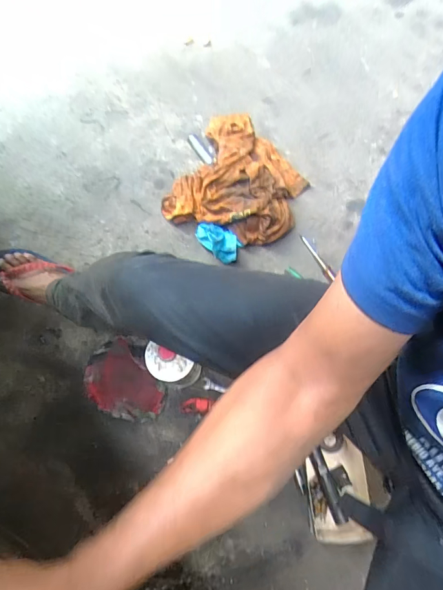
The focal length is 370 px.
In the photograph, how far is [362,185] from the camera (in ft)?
3.009

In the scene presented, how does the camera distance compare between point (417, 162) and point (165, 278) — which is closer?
point (417, 162)

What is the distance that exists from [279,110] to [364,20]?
375 millimetres

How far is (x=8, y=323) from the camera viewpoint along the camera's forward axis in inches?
32.30

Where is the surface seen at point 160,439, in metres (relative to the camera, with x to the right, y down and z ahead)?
(-0.125, 0.298, 0.751)

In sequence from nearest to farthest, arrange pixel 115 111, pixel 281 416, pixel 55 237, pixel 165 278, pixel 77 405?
pixel 281 416
pixel 165 278
pixel 77 405
pixel 55 237
pixel 115 111

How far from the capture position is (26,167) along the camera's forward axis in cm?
94.3

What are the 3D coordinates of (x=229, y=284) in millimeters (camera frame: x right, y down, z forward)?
(9, -12, 429)

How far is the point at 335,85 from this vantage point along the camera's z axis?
101.2 cm

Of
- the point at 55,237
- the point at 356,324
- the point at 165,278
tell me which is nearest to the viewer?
the point at 356,324

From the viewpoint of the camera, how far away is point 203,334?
0.408m

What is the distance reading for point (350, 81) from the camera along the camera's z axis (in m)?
1.009

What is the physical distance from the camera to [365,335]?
26.3 centimetres

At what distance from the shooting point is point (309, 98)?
1.028m

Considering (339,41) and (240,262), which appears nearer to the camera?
(240,262)

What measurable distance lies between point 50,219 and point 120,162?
0.228 metres

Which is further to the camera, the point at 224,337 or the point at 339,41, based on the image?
the point at 339,41

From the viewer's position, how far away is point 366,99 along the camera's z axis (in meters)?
1.001

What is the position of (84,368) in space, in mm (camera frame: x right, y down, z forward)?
(-297, 159, 793)

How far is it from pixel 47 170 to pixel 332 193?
0.727 meters

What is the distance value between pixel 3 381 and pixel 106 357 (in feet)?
0.736

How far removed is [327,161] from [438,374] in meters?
0.783

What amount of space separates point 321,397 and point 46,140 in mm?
973
